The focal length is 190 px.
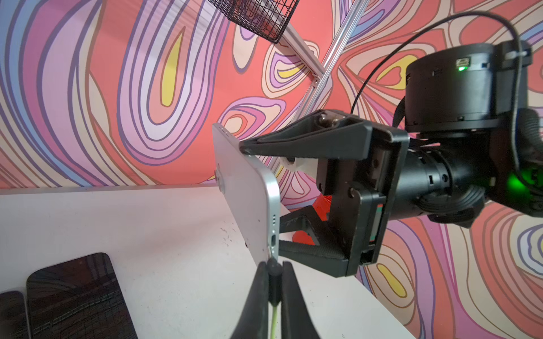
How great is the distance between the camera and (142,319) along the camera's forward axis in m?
0.237

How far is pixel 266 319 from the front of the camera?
2.46 inches

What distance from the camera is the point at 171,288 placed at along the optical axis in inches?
11.15

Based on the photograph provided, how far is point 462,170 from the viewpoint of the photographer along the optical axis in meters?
0.145

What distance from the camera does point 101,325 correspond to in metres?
0.211

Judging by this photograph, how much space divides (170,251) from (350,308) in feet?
1.321

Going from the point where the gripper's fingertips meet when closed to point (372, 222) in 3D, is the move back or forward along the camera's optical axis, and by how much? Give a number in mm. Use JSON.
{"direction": "forward", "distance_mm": 36}

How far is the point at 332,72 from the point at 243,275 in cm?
67.1

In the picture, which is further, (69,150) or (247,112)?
(247,112)

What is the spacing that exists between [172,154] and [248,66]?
11.46 inches

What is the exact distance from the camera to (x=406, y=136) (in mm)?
114

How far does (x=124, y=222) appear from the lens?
13.21 inches

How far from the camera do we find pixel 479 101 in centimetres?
14.1

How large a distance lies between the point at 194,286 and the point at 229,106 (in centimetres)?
40.3

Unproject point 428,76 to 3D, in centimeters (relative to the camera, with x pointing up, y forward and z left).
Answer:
(7.2, 15.9, -13.1)

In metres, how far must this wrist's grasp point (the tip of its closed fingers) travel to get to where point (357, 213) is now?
0.070

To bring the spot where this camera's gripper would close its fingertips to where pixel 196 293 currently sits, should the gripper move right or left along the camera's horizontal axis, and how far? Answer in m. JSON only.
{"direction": "left", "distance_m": 0.119}

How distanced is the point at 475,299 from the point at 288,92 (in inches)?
27.97

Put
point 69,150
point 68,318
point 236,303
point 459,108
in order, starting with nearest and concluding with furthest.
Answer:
point 459,108, point 68,318, point 236,303, point 69,150

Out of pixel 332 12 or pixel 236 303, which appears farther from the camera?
pixel 332 12

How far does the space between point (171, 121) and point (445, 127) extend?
1.554 feet

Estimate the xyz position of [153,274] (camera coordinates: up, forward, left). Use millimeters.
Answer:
(-153, 286, 181)

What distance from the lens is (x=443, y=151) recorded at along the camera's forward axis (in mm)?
155

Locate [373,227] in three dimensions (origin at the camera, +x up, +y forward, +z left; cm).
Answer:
(-4.1, 13.5, -7.2)

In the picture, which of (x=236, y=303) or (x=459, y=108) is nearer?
(x=459, y=108)

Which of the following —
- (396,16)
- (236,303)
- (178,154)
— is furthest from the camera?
(396,16)

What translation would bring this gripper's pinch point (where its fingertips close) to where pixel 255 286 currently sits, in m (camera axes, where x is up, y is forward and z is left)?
(0.005, -0.019, 0.007)
